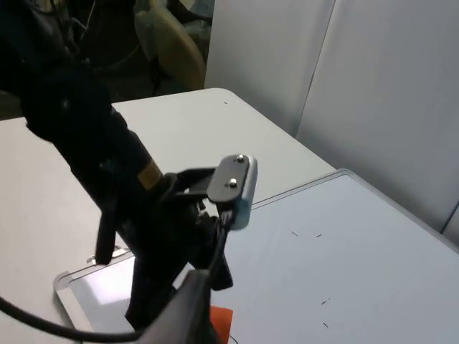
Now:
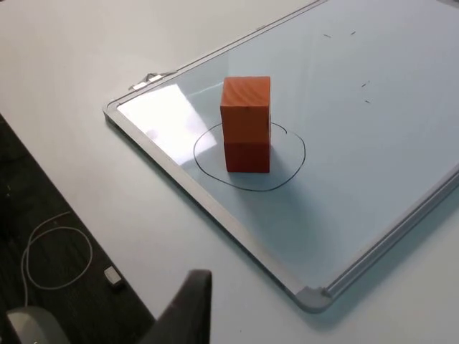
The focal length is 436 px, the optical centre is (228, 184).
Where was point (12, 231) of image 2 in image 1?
out of view
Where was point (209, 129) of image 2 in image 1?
hidden
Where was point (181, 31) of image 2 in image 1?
hidden
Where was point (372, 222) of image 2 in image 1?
out of view
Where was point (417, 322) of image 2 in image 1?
out of view
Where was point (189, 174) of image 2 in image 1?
out of view
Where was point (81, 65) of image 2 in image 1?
[45, 221]
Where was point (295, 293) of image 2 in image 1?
out of view
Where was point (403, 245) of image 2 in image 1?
out of view
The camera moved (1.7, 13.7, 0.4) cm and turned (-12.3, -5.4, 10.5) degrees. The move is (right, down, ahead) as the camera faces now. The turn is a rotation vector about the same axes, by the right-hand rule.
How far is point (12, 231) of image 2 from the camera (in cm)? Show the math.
In image 1: out of view, so can't triangulate
Depth ≈ 156.0 cm
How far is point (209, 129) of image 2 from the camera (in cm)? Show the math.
In image 1: hidden, so can't triangulate
Depth ≈ 56.3 cm
